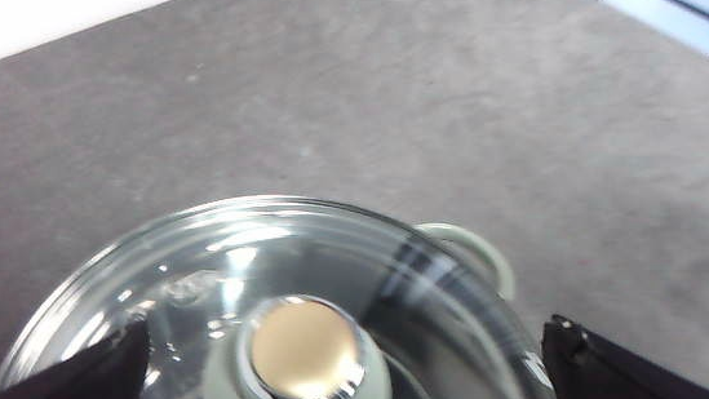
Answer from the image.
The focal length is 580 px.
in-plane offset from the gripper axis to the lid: left: 3 mm; down: 54 mm
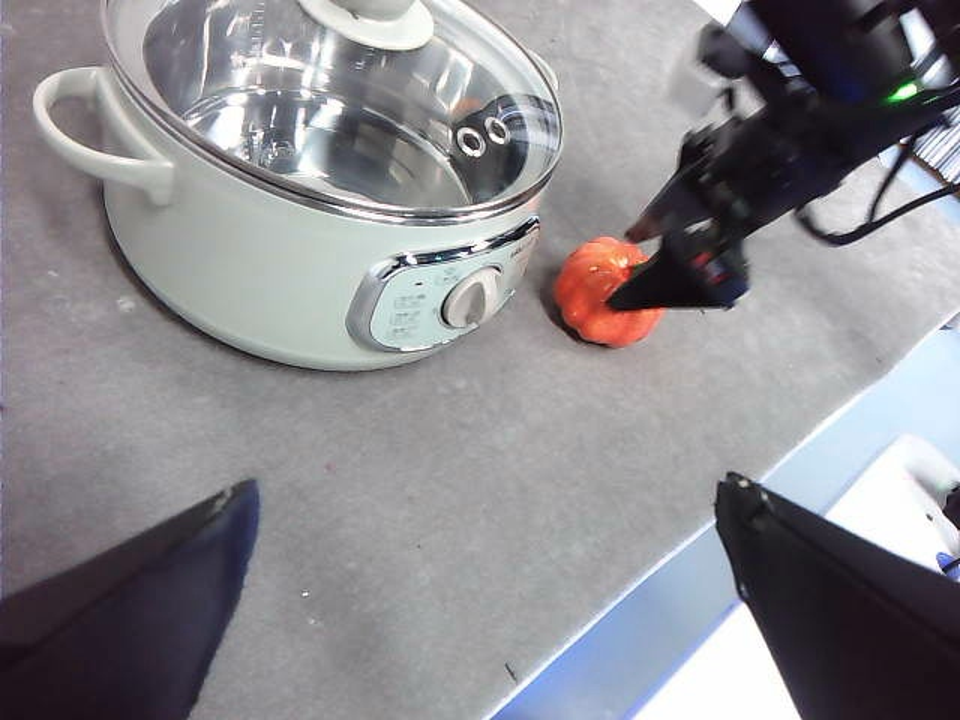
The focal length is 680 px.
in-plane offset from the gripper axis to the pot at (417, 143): left: 51 mm; up: 48 mm
